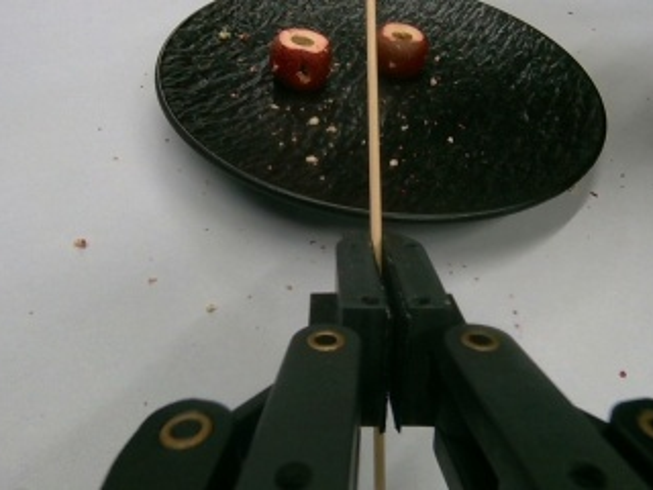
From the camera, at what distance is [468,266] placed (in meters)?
0.165

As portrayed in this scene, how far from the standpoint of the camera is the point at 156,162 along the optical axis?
190mm

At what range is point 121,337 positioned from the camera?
13.8cm

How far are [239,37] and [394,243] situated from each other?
18.2cm

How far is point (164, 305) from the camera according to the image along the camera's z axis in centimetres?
14.6

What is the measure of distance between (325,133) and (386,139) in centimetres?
2.7

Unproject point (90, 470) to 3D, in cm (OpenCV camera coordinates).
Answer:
(-6.1, 5.8, 11.3)

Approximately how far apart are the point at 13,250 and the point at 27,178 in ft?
0.125

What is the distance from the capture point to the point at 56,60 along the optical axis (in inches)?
9.32

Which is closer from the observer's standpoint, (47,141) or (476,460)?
(476,460)

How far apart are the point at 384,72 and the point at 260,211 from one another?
0.108 metres

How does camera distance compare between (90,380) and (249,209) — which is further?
(249,209)

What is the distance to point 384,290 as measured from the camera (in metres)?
0.092

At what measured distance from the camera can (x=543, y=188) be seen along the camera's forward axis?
162 mm

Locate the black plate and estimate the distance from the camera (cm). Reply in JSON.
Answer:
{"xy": [511, 154], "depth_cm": 18.9}

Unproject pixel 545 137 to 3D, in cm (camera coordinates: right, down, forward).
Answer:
(9.7, -4.7, 19.4)

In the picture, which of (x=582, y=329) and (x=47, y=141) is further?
(x=47, y=141)

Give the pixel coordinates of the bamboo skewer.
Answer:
(374, 123)

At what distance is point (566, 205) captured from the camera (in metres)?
0.191
